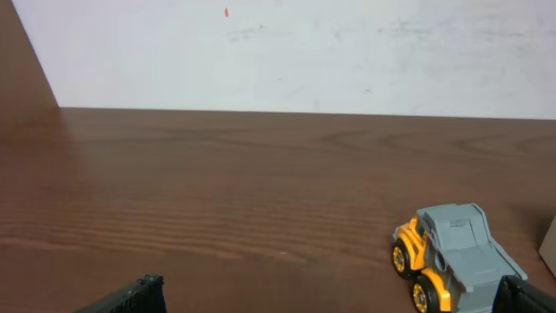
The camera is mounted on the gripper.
The distance separating the truck seen at column 450, row 256 from the fingertips is 7 inches.
